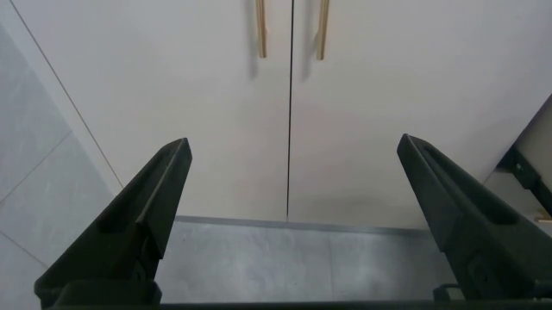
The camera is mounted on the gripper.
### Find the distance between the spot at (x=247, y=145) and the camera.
The camera is 516 mm from the spot at (x=247, y=145).

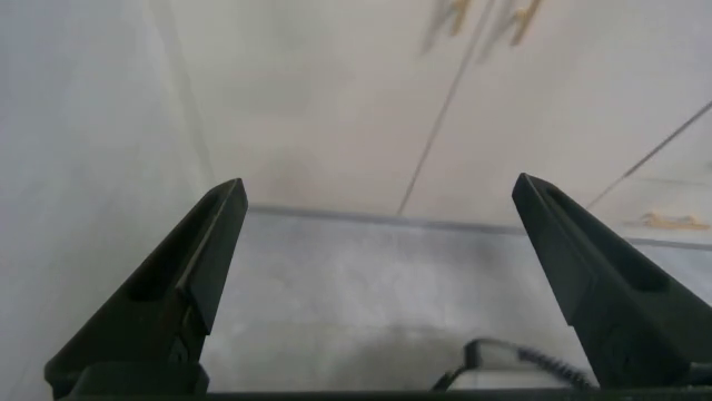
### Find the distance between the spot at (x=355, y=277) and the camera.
The camera is 815 mm from the spot at (x=355, y=277).

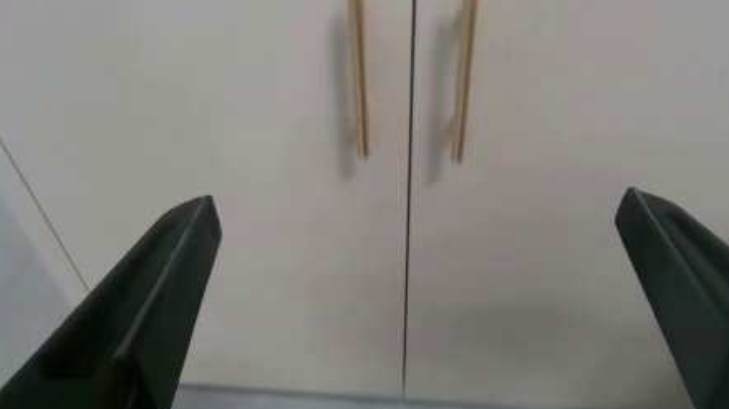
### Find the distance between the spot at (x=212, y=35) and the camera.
The camera is 413 mm from the spot at (x=212, y=35).

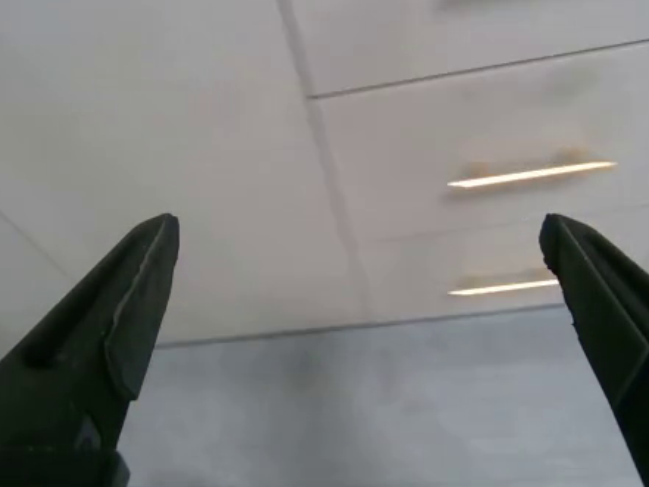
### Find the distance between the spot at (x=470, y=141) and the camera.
The camera is 506 mm from the spot at (x=470, y=141).

